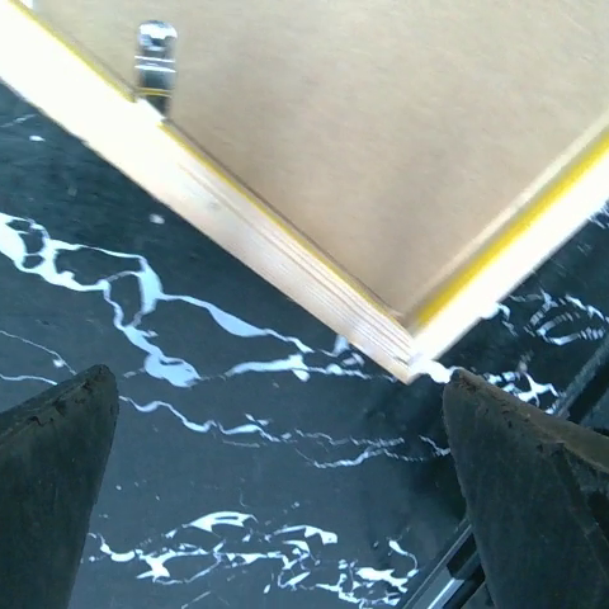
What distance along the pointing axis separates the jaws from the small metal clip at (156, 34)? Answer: 0.057 m.
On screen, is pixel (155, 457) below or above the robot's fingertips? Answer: Below.
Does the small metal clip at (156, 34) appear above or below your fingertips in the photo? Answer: Above.
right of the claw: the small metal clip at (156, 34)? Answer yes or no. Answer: No.
